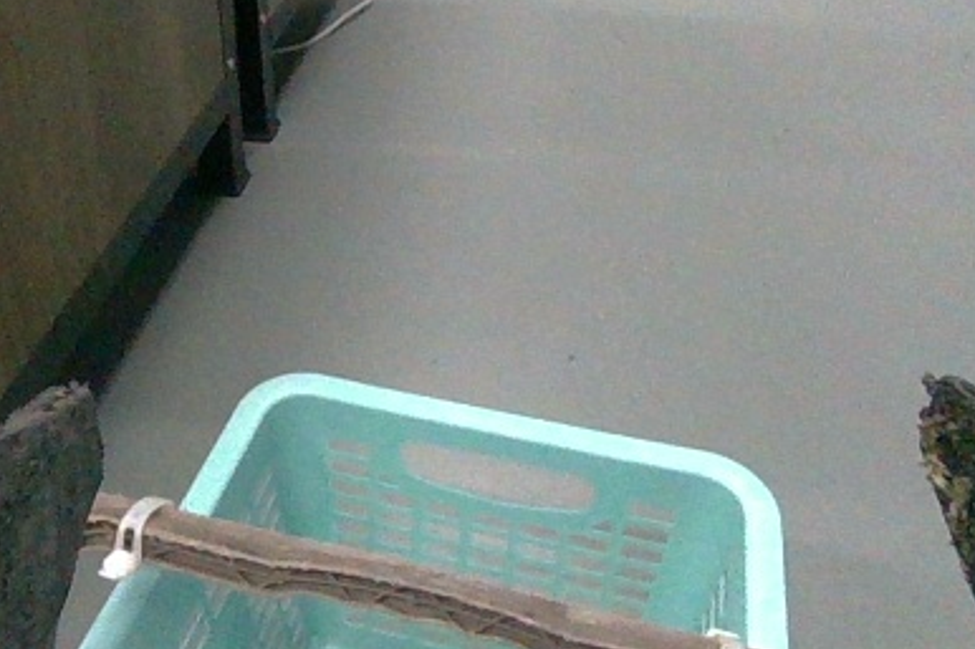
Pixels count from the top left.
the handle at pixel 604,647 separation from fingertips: 23 cm
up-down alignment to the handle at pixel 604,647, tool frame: 19 cm down
